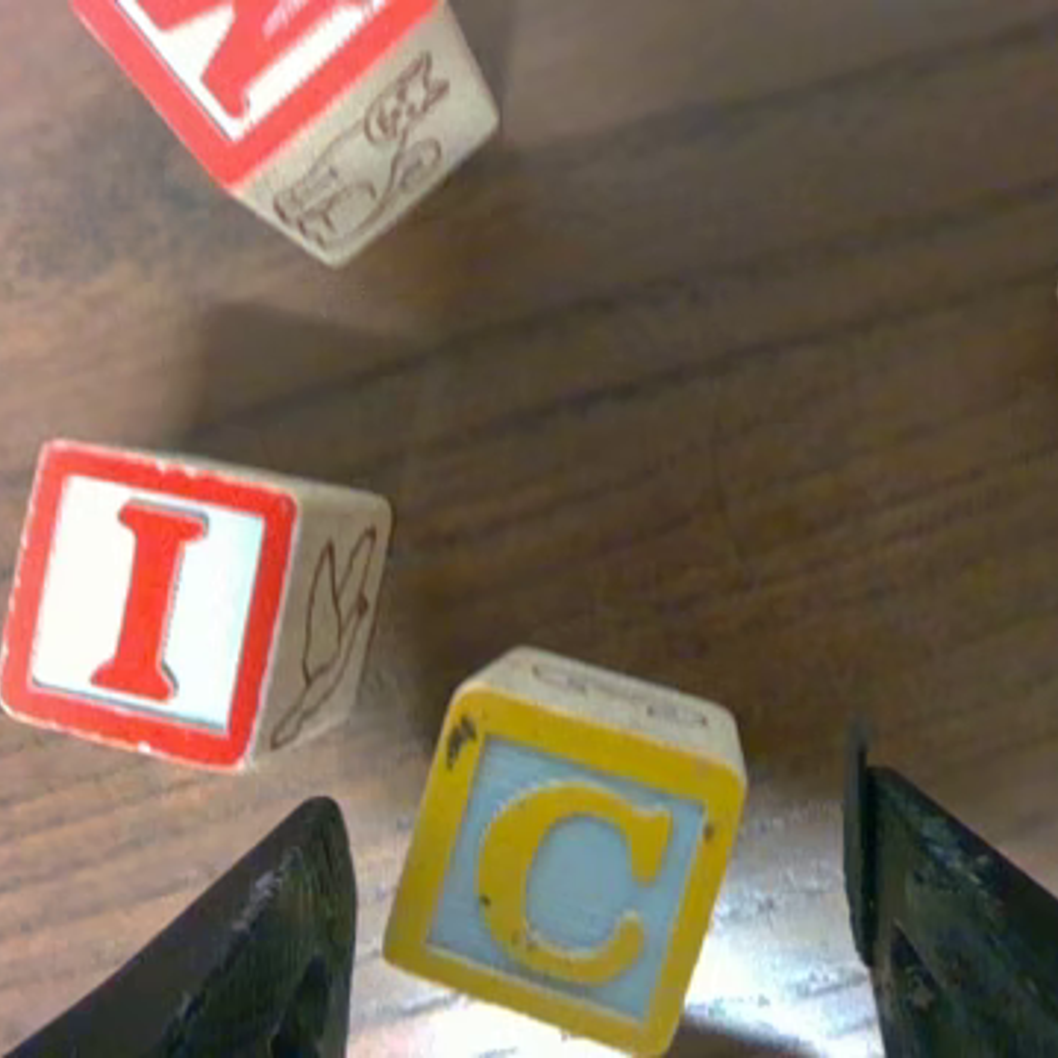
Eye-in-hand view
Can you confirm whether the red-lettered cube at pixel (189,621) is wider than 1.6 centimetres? Yes.
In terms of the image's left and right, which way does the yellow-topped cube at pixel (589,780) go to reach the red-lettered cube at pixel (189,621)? left
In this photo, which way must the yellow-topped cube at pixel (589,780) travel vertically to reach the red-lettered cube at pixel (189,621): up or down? up
